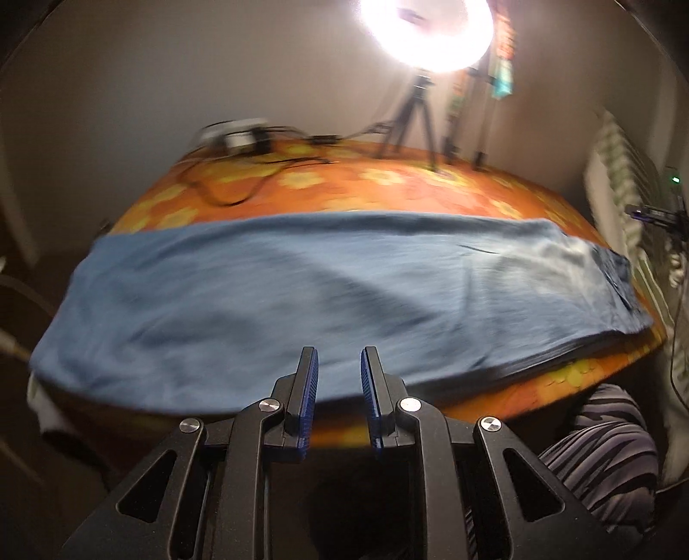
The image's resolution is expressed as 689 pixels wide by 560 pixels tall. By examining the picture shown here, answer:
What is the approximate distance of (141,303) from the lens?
0.198m

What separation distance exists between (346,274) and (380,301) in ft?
0.135

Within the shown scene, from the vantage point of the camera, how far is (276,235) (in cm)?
27.7

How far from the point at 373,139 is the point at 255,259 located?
498 mm

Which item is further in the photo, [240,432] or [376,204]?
[376,204]

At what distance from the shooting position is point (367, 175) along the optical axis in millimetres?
445

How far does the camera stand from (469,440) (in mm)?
62

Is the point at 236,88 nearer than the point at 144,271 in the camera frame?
No

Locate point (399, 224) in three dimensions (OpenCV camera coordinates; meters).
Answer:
(0.069, -0.068, 0.301)

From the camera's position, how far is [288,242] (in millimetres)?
268

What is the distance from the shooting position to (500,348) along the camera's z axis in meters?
0.189

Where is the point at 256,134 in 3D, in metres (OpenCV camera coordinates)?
(-0.182, -0.317, 0.487)

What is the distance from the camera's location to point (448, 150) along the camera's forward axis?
1.917 ft

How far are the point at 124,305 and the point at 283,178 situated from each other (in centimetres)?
32.0

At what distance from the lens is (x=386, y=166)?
49.1 cm

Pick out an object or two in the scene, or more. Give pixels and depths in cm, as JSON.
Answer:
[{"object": "counter", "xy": [387, 181], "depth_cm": 43.6}]

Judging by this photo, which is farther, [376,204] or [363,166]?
[363,166]

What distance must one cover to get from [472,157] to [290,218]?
0.591 metres
